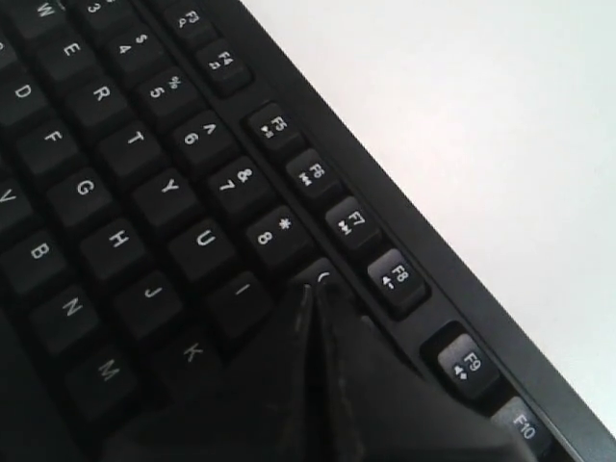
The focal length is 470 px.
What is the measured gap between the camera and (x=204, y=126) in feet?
0.47

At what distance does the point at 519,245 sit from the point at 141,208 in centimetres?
12.3

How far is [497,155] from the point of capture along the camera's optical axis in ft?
0.57

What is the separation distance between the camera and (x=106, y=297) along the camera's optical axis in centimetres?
12.7

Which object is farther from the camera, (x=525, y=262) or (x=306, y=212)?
(x=525, y=262)

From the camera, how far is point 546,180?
0.560 ft

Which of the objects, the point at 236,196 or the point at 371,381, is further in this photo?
the point at 236,196

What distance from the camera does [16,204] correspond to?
13.3 centimetres

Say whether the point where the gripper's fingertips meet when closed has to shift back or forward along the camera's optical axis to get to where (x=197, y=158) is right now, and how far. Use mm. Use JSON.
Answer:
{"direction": "forward", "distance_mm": 19}

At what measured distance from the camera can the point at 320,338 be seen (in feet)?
0.32

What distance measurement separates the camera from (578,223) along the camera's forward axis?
0.17m

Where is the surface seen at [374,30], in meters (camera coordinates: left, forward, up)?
(-0.026, 0.186, 0.070)

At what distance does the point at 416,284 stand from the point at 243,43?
0.09 m

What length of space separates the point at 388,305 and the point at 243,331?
0.129ft

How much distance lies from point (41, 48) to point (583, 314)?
0.632ft

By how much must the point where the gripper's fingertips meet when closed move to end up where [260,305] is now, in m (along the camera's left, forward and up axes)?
(0.014, 0.007, 0.008)

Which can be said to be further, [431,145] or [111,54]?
[431,145]

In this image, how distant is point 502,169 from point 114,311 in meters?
0.14

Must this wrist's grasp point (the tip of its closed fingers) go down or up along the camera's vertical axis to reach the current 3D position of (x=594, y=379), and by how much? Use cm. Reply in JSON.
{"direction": "down", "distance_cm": 1.9}

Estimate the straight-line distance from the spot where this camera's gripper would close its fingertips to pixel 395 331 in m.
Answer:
0.02

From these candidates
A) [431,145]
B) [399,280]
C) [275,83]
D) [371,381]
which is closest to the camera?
[371,381]

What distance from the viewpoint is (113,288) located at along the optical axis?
0.13m

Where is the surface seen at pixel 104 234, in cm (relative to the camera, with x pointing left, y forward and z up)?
(5.6, 13.1, -0.6)

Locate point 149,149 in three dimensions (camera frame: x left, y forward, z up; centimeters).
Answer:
(4.6, 13.9, 1.8)

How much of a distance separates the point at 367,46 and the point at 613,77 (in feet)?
0.32

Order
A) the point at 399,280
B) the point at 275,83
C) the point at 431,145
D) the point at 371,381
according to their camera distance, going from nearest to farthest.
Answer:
the point at 371,381
the point at 399,280
the point at 275,83
the point at 431,145

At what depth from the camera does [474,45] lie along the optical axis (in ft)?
0.61
